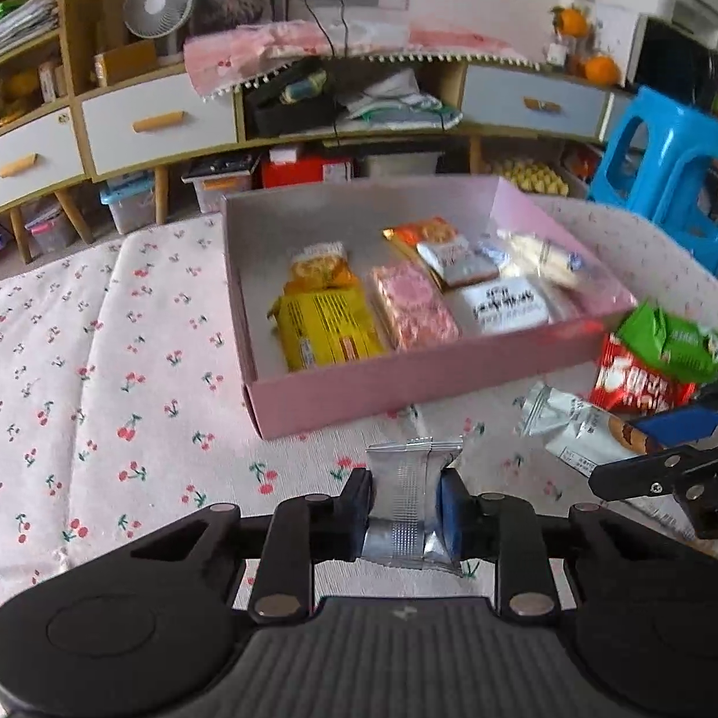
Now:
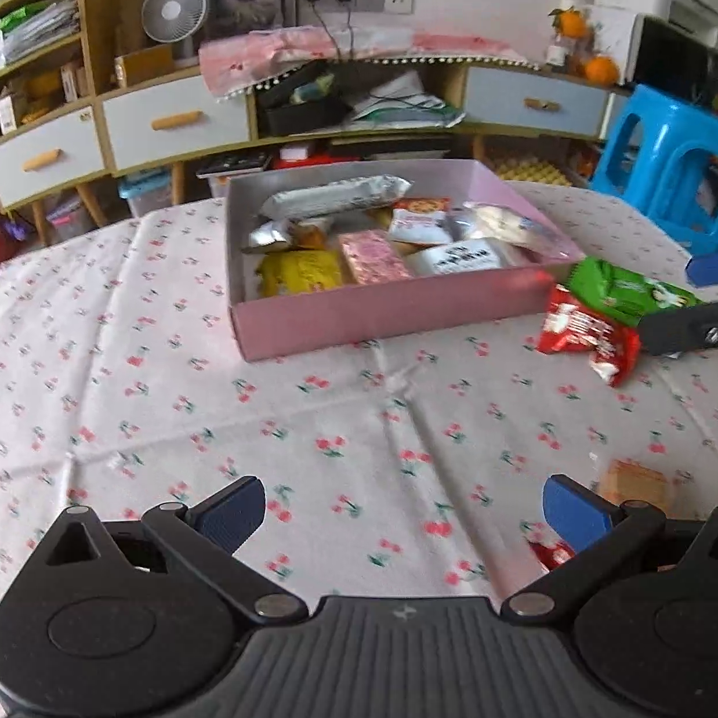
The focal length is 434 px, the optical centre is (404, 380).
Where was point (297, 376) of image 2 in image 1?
[325, 458]
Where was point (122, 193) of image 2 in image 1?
[103, 199]
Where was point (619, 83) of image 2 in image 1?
[621, 84]
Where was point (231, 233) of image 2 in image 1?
[232, 272]
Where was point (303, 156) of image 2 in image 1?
[293, 158]
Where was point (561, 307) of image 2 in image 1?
[615, 362]
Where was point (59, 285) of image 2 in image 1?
[33, 324]
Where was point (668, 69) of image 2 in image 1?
[669, 70]
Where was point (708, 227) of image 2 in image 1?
[711, 232]
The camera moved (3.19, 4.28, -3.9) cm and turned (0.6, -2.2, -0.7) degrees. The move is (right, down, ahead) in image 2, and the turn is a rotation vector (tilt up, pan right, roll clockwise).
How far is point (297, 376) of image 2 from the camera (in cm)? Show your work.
Match in image 1: (325, 458)
Lens distortion: small
Corrected for the turn = (325, 458) rotated by (-0.6, 2.2, 0.7) degrees = (341, 461)
Disparity in y = 461 − 376 = 85 px
Pixels from centre = 461 − 380 = 81 px
Depth = (focal length × move down − pixels from centre × move ahead) / disparity = (434 × 4.28 − 81 × (-3.9)) / 85 = (1857.52 − (-315.9)) / 85 = 2173.42 / 85 = 25.6 cm
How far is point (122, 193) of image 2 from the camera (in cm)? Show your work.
Match in image 1: (103, 199)
Lens distortion: too large to triangulate
Estimated depth ≈ 88.0 cm
